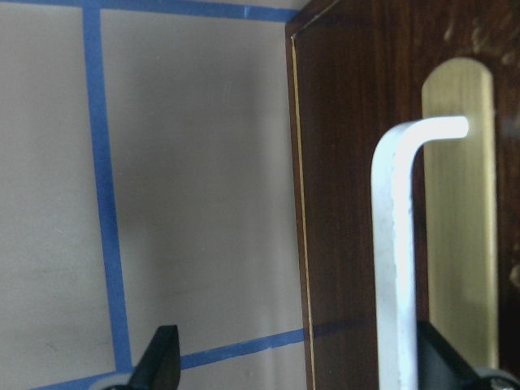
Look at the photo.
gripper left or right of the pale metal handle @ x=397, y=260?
Left.

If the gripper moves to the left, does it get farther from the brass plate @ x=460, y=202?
Yes.

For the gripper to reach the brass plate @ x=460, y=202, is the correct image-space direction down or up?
Up.

